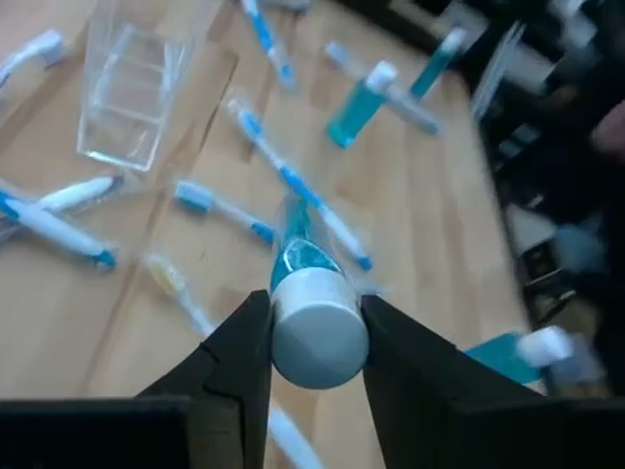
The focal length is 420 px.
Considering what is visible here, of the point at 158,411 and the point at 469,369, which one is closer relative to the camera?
the point at 158,411

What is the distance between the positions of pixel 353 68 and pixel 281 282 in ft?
1.388

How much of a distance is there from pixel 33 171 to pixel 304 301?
0.772ft

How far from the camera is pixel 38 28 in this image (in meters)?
0.300

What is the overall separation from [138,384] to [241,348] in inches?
6.42

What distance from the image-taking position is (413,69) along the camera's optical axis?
52.8 cm

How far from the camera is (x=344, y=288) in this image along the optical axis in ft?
0.331

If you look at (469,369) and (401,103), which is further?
(401,103)

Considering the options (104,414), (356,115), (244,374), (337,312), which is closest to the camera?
(104,414)

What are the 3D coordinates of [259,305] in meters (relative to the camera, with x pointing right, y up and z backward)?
(-0.013, -0.017, -0.099)

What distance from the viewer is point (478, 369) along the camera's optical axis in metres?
0.070

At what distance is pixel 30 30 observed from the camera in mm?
296

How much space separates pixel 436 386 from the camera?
64 millimetres

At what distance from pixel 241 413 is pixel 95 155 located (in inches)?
10.26

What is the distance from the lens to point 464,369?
0.069m

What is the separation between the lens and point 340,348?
9.2 centimetres

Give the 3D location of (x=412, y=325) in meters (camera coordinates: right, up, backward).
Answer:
(0.020, -0.019, -0.088)

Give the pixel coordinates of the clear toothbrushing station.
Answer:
[132, 81]
